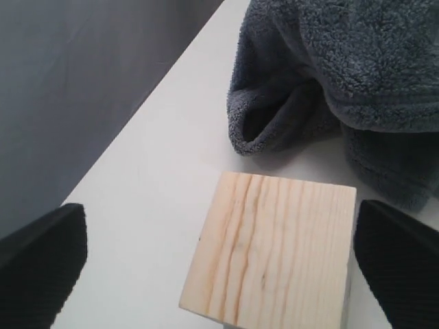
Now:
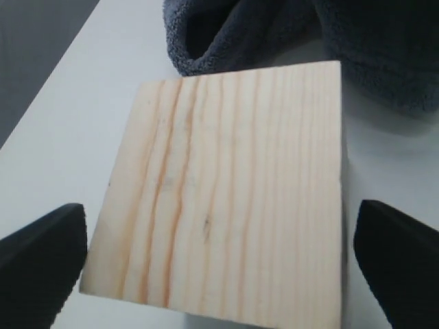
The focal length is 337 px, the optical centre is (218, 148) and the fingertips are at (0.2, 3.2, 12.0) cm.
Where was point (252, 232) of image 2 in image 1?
[291, 289]
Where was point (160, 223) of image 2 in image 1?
[233, 272]
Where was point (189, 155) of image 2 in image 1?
[254, 230]
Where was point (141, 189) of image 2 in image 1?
[221, 246]
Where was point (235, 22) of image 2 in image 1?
[280, 121]
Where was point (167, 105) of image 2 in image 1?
[240, 192]
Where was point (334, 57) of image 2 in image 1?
[350, 160]
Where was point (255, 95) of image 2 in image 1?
[298, 197]
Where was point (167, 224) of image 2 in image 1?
[237, 273]
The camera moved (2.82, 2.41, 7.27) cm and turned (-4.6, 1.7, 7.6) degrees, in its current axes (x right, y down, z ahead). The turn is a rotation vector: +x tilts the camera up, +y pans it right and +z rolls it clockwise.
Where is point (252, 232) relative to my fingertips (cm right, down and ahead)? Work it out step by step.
In image 1: (291, 289)
Lens distortion: small
With the camera's turn undone = (291, 289) rotated by (4.6, -1.7, -7.6) degrees = (294, 248)
Disparity in x = 294 − 252 = 42 px
Pixels from centre = 294 − 218 = 76 px
Depth = (focal length × move right − pixels from centre × move ahead) ÷ disparity = (337 × 2.82 − 76 × 7.27) ÷ 42 = (950.34 − 552.52) ÷ 42 = 397.82 ÷ 42 = 9.5 cm
Right of the camera = (x − centre x) × depth ÷ focal length = (252 − 218) × 9.5 ÷ 337 = 1.0 cm
Down from the camera = (y − centre y) × depth ÷ focal length = (232 − 148) × 9.5 ÷ 337 = 2.4 cm
From the fingertips = (right, down, depth) − fingertips = (1.0, 2.4, 9.5) − (0.2, 3.2, 12.0) = (0.8, -0.8, -2.5) cm
If I closed now, would that point be between the fingertips? maybe
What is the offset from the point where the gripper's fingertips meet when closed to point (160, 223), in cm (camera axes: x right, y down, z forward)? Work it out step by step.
In image 1: (233, 272)
Lens distortion: small
With the camera's turn undone = (233, 272) rotated by (4.6, -1.7, -7.6) degrees = (237, 240)
Disparity in x = 237 − 160 = 77 px
Pixels from centre = 237 − 218 = 19 px
Depth = (focal length × move right − pixels from centre × move ahead) ÷ disparity = (337 × 2.82 − 19 × 7.27) ÷ 77 = (950.34 − 138.13) ÷ 77 = 812.21 ÷ 77 = 10.5 cm
Right of the camera = (x − centre x) × depth ÷ focal length = (160 − 218) × 10.5 ÷ 337 = -1.8 cm
Down from the camera = (y − centre y) × depth ÷ focal length = (223 − 148) × 10.5 ÷ 337 = 2.3 cm
From the fingertips = (right, down, depth) − fingertips = (-1.8, 2.3, 10.5) − (0.2, 3.2, 12.0) = (-2.0, -0.9, -1.5) cm
If I closed now, would that point be between the fingertips? maybe
